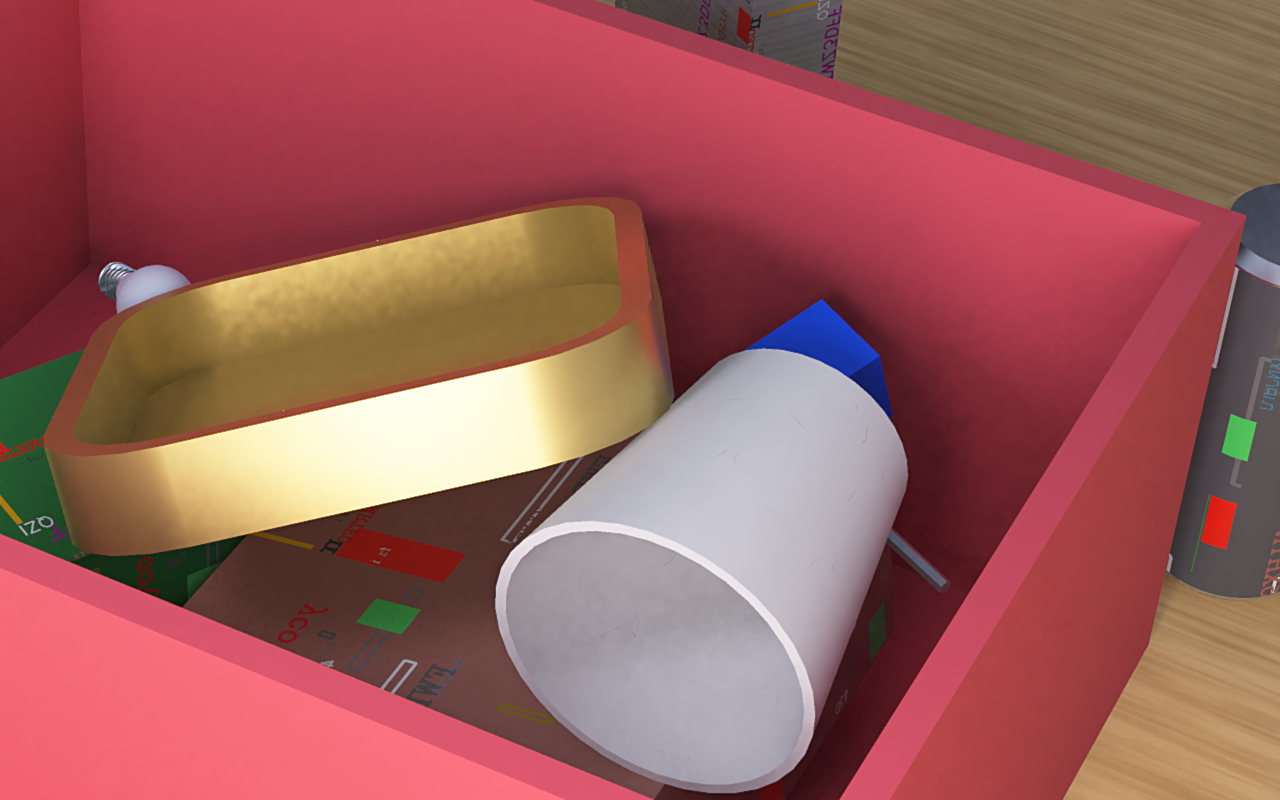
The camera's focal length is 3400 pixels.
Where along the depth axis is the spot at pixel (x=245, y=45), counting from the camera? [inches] 43.1 in
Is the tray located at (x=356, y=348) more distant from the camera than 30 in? yep
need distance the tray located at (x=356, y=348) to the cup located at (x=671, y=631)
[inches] 6.3 in
